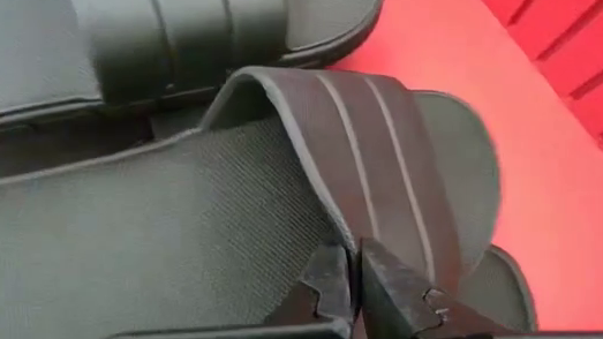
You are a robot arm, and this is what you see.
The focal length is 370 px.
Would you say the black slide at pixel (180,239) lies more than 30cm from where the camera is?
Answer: no
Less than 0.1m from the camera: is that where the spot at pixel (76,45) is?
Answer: no
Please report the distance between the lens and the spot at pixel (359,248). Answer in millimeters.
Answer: It's roughly 96mm from the lens.
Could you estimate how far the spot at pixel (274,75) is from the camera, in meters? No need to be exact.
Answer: Roughly 0.12m from the viewpoint.
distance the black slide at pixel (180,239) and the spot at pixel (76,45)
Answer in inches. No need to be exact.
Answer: I get 4in.
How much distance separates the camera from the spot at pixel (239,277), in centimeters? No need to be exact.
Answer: I'd say 14cm.
